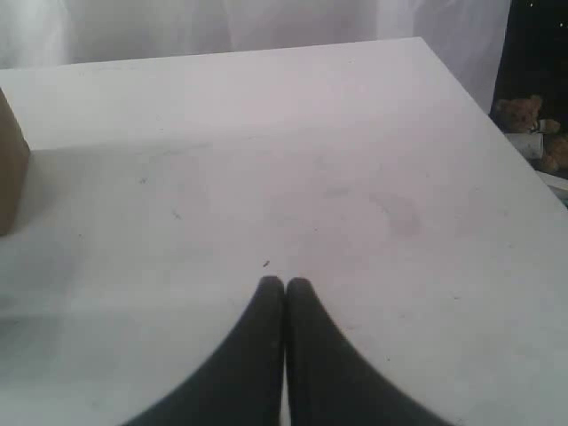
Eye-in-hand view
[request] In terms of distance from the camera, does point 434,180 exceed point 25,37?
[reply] nope
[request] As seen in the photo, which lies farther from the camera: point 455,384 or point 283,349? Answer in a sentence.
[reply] Point 455,384 sits farther back.
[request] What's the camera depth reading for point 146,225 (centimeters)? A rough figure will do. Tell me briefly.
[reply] Roughly 39 centimeters from the viewpoint.
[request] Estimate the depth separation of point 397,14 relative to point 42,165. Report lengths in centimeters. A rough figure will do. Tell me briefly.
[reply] About 25 centimeters.
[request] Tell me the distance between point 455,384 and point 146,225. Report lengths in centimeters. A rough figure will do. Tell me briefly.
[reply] roughly 27 centimeters
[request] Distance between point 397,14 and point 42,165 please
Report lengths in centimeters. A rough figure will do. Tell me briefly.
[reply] roughly 57 centimeters
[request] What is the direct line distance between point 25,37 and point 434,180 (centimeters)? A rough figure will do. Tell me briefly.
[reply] About 69 centimeters apart.
